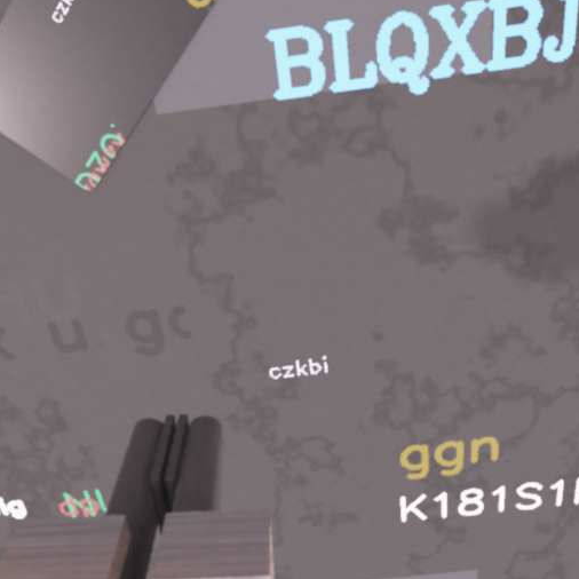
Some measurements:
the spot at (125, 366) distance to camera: 24.2 centimetres
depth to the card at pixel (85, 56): 18.6 centimetres
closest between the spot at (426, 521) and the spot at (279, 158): the spot at (279, 158)
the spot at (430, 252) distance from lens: 22.2 centimetres
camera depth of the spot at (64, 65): 18.7 centimetres
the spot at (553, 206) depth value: 21.4 centimetres
